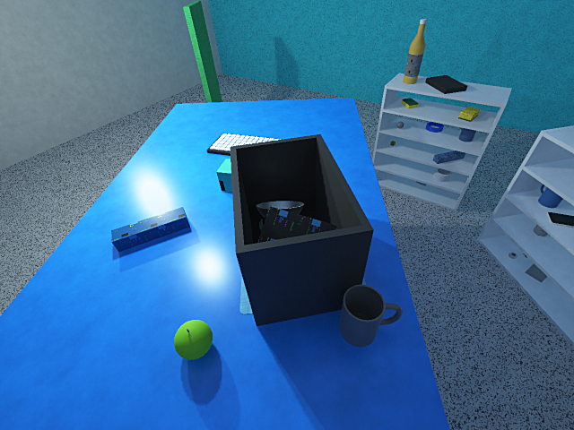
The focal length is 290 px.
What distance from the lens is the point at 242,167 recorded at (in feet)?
2.100

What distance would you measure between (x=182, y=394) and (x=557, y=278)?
155.1 centimetres

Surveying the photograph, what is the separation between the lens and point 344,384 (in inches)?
18.39

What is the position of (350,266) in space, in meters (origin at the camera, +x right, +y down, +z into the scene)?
(0.103, 0.084, 0.466)

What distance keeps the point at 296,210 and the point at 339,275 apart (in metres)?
0.168

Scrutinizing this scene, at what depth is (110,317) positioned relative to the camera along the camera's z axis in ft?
1.900

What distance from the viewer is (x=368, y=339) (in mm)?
492

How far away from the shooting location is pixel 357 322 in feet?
1.488

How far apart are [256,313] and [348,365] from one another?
179 millimetres

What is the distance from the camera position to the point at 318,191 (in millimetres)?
685

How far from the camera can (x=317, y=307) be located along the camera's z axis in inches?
21.21

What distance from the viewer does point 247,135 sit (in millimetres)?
1080

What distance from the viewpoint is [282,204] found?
0.664 metres

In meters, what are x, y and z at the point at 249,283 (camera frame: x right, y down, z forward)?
(-0.059, 0.108, 0.450)

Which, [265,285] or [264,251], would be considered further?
[265,285]

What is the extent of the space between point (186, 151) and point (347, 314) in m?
0.843

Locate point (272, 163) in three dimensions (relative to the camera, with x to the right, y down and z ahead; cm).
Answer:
(-3.3, -11.6, 64.6)

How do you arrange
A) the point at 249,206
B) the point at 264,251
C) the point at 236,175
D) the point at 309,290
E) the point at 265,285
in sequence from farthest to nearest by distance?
1. the point at 249,206
2. the point at 236,175
3. the point at 309,290
4. the point at 265,285
5. the point at 264,251

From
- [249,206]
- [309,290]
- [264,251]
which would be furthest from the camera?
[249,206]

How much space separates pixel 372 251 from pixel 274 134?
63.9cm

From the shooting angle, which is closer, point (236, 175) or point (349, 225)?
point (349, 225)

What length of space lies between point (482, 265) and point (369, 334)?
1382 mm

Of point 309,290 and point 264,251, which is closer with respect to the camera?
point 264,251
